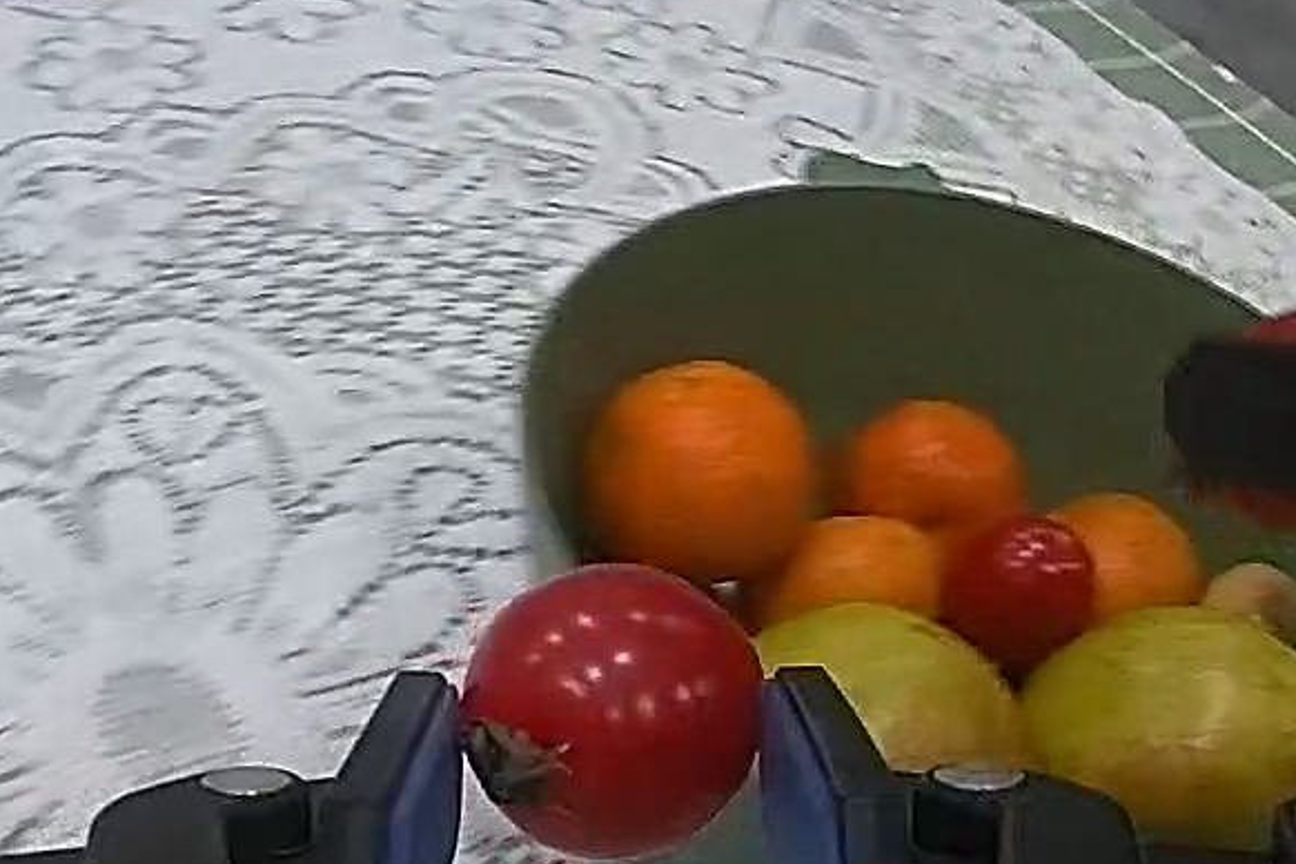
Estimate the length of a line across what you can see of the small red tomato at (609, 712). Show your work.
Real size ≈ 2.8 cm
Endpoints: (599, 855), (620, 564)
Size in pixels = √((620 − 599)² + (855 − 564)²) = 292 px
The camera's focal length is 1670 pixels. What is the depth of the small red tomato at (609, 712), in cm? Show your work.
Distance = focal length × real size ÷ size in pixels = 1670 × 2.8 ÷ 292 = 16.0 cm
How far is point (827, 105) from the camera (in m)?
0.594
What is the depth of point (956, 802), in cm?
10.9
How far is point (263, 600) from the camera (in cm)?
35.4
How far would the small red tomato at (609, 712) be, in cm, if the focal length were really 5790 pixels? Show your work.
Distance = focal length × real size ÷ size in pixels = 5790 × 2.8 ÷ 292 = 55.5 cm
